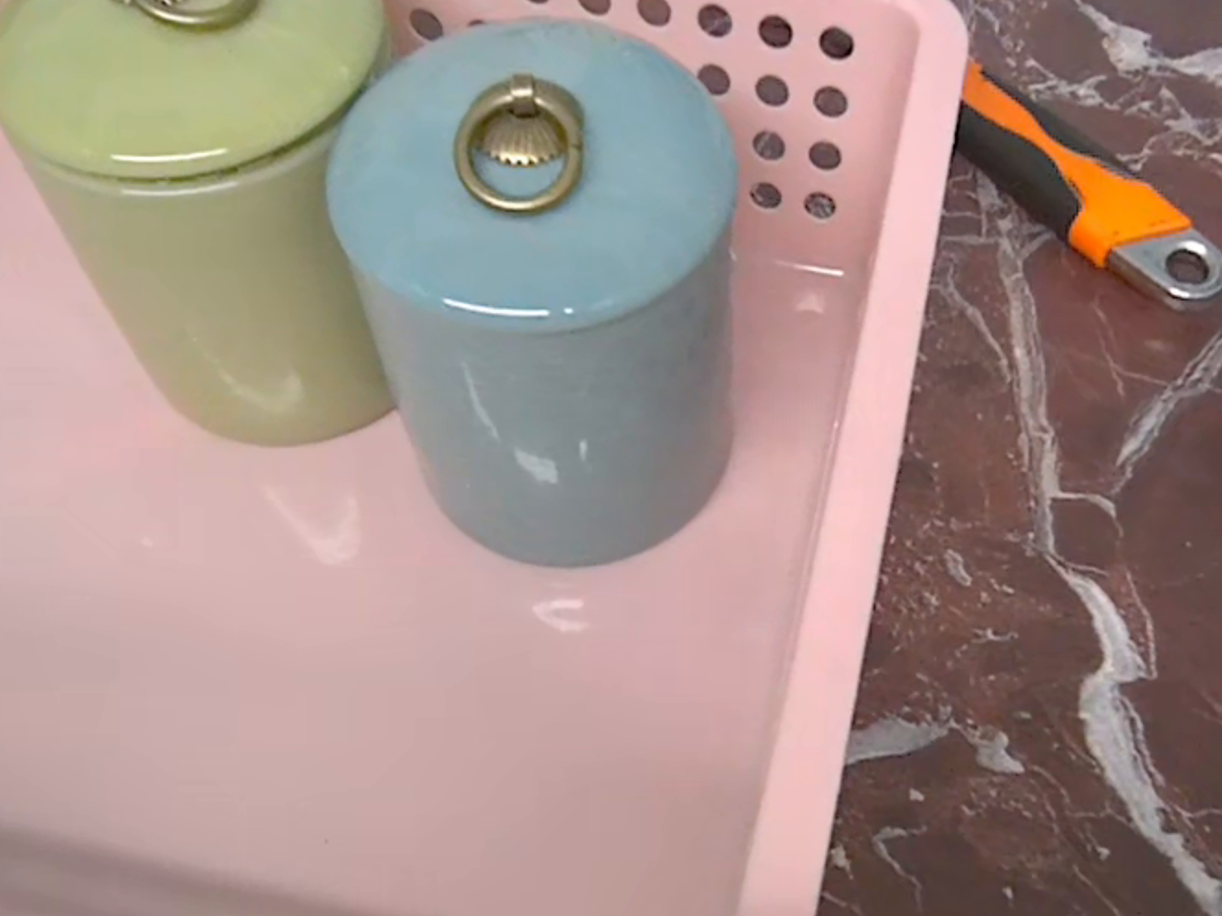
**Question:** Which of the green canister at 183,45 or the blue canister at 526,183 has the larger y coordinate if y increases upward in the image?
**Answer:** The green canister

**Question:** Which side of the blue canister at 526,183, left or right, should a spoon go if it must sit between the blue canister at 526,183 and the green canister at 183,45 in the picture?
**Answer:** Left

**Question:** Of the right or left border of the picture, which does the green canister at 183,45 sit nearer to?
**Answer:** Left

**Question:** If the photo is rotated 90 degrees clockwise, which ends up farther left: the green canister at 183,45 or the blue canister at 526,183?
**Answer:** The blue canister

